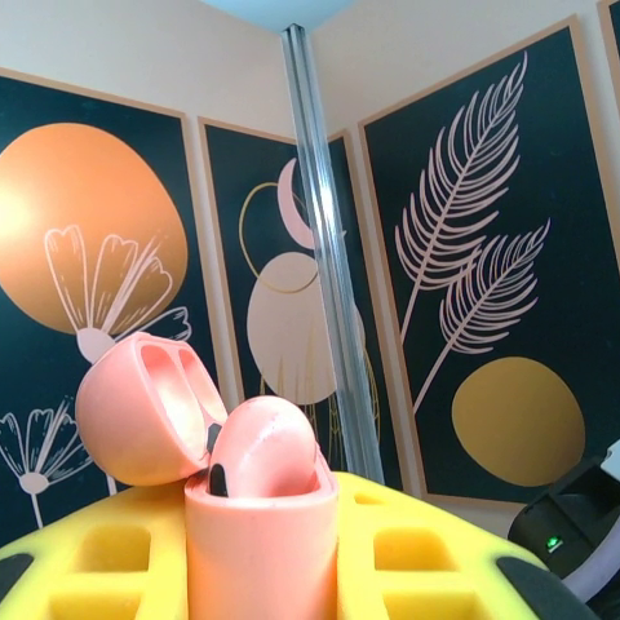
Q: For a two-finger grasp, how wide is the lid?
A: Looks like 0.026 m.
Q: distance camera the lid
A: That's 0.078 m.
